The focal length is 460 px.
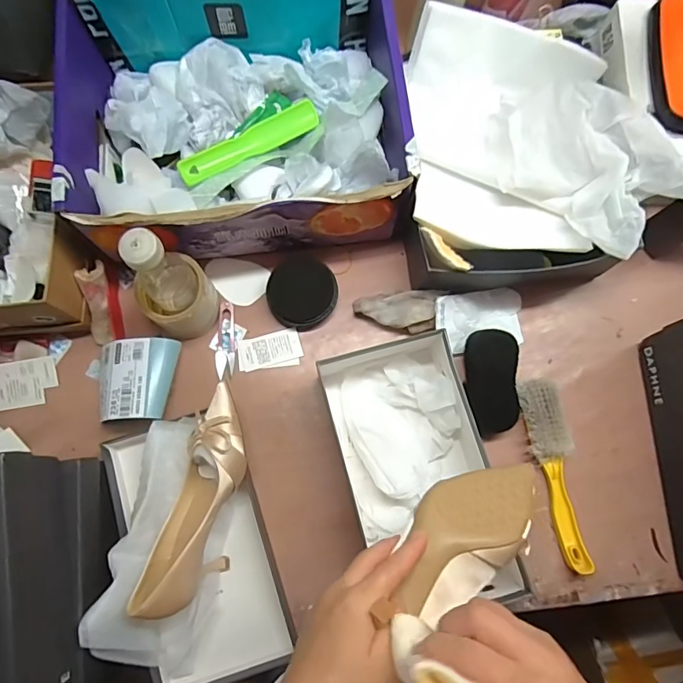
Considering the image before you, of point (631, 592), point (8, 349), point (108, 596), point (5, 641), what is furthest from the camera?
point (8, 349)

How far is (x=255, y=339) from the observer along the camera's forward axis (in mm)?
620

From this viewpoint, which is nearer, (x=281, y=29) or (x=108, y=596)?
(x=108, y=596)

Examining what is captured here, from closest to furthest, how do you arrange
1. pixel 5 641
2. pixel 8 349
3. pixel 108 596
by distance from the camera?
pixel 5 641
pixel 108 596
pixel 8 349

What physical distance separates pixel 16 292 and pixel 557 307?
2.336 feet

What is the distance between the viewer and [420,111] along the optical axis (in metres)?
0.66

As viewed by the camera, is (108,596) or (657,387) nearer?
(108,596)

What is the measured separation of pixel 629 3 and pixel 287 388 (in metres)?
0.65

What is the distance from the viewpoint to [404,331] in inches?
24.50

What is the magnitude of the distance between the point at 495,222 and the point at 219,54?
424 mm

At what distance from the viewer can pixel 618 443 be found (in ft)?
1.97

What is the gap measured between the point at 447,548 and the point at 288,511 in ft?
0.86

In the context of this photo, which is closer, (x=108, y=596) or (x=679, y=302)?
(x=108, y=596)

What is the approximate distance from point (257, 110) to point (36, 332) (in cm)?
42.2

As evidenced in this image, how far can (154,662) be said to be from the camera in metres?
0.49

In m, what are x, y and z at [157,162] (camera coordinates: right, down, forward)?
(-0.242, -0.233, 0.607)

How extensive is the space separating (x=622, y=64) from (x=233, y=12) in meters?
0.49

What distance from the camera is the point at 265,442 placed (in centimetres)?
58.9

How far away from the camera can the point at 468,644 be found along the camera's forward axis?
263 millimetres

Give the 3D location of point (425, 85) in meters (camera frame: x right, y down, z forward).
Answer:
(0.111, -0.339, 0.637)

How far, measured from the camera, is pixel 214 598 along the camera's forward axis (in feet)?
1.76

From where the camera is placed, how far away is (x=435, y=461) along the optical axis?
576 mm

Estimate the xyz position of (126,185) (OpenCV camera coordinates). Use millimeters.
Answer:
(-277, -199, 595)
